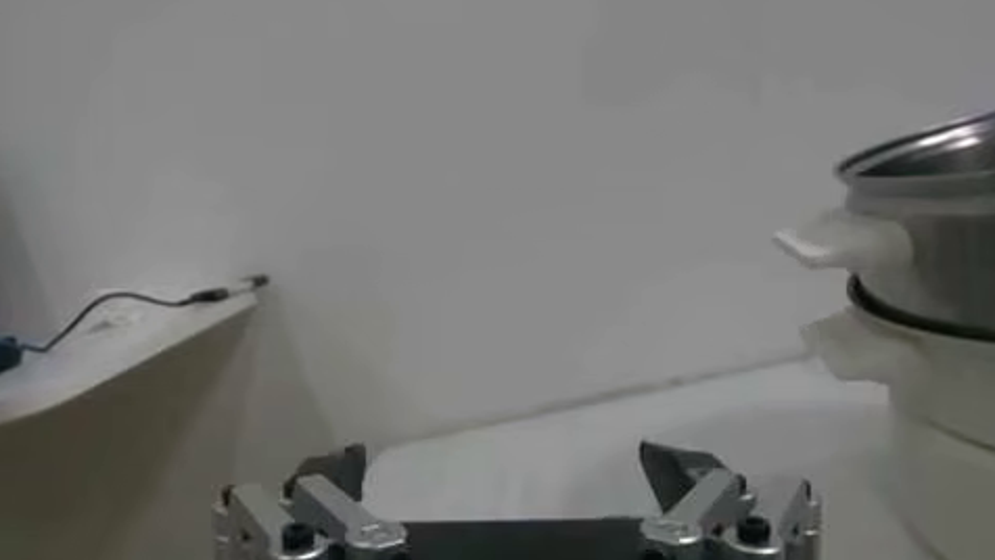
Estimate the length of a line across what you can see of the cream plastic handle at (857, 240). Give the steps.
Real size ≈ 6.9 cm
Edge pixels: (774, 240), (910, 240)
Size in pixels = 910 − 774 = 136 px
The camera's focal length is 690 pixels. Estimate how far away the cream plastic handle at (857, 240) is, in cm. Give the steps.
Depth = focal length × real size / size in pixels = 690 × 6.9 / 136 = 35.0 cm
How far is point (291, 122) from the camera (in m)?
0.724
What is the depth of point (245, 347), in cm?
78.5
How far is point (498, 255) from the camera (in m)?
0.725
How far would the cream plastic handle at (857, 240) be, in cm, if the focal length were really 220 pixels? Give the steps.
Depth = focal length × real size / size in pixels = 220 × 6.9 / 136 = 11.2 cm
